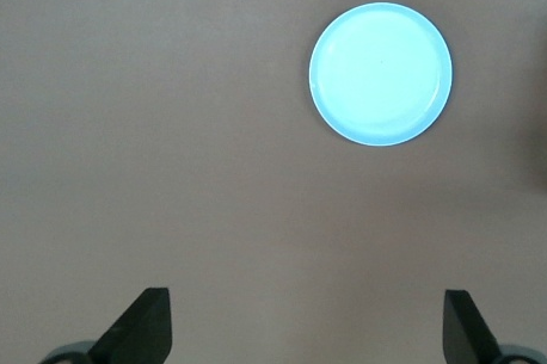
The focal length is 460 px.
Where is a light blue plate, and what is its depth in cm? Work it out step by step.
Location: (381, 61)
Edge pixels: (309, 73), (452, 73)
Apparent span = 452 - 309 = 143 px
Physical span: about 18.6 cm
Depth = focal length * physical span / apparent span = 460 * 18.6 / 143 = 59.8 cm
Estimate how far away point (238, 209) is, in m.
0.663
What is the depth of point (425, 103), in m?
0.619
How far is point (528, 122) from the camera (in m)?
0.627
